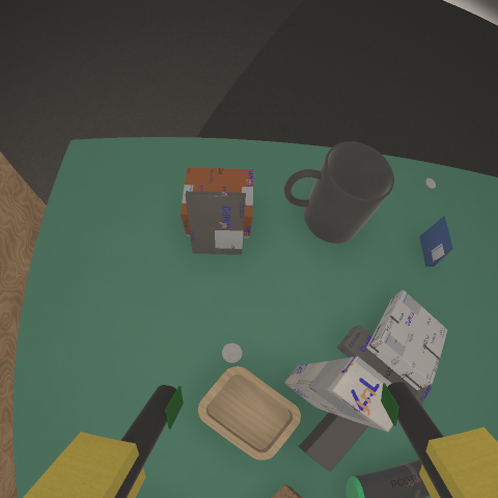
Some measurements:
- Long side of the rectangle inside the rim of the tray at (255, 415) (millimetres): 82mm
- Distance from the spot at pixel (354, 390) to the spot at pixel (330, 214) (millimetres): 228mm
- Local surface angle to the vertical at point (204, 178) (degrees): 90°
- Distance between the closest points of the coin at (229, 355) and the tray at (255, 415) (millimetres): 5mm
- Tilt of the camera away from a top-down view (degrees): 22°
